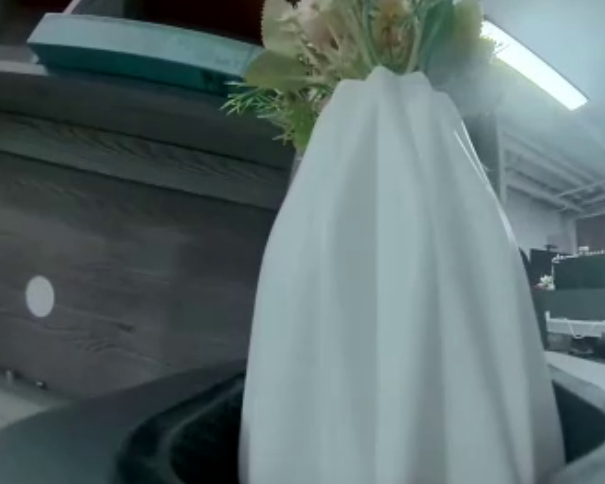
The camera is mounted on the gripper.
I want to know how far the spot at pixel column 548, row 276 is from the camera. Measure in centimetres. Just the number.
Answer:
175.1
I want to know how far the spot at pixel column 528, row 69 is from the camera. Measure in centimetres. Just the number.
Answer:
113.8
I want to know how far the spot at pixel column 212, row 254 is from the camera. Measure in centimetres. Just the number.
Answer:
31.8
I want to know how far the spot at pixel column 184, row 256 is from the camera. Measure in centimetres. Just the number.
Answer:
31.4
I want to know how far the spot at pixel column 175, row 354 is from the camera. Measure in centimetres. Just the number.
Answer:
29.7
